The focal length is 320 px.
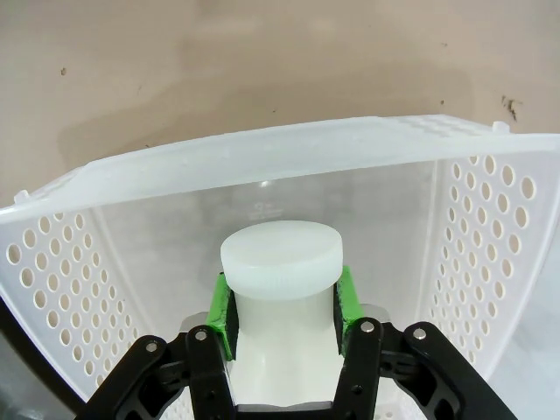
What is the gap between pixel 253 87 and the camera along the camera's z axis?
5.10 inches

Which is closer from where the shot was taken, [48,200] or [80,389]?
[48,200]

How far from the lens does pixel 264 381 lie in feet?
0.437

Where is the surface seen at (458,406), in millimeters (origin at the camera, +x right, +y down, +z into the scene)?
(48, 51, 65)

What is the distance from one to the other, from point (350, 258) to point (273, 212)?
0.171ft

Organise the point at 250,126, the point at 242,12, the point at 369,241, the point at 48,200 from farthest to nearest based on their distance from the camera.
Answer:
the point at 369,241, the point at 250,126, the point at 242,12, the point at 48,200

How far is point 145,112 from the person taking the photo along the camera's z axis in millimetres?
131

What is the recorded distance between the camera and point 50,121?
0.421 feet

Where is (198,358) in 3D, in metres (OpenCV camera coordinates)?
(-0.026, 0.044, 0.090)

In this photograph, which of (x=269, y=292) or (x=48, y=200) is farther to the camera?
(x=269, y=292)

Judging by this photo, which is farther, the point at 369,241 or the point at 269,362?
the point at 369,241

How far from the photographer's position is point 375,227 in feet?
0.541

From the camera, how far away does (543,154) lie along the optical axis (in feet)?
0.247

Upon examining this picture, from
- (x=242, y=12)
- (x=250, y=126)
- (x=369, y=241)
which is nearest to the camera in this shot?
(x=242, y=12)

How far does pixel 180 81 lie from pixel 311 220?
9.3 centimetres

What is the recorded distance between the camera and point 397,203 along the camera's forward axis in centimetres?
15.9

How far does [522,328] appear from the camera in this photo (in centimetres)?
21.9

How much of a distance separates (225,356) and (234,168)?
0.071 m

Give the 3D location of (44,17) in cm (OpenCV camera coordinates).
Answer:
(-11.9, -10.1, 10.2)

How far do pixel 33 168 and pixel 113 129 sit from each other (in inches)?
2.43

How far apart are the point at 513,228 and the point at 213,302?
12.4cm

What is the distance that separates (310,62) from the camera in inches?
4.93

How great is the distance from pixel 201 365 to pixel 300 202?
94mm
